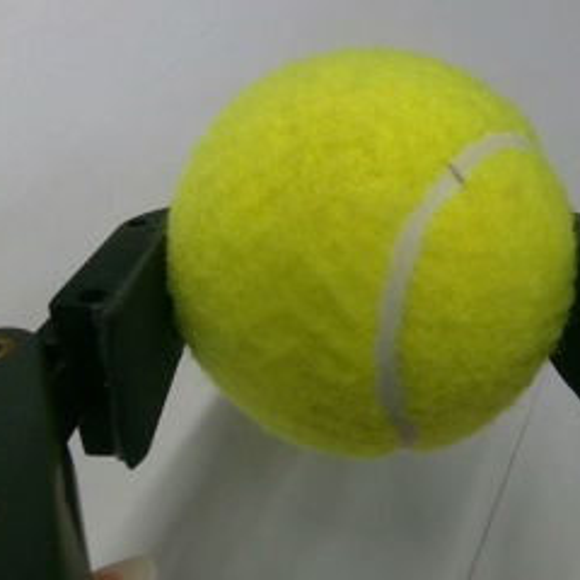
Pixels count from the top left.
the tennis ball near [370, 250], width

6.5 centimeters

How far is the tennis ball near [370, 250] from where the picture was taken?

6.9 centimeters

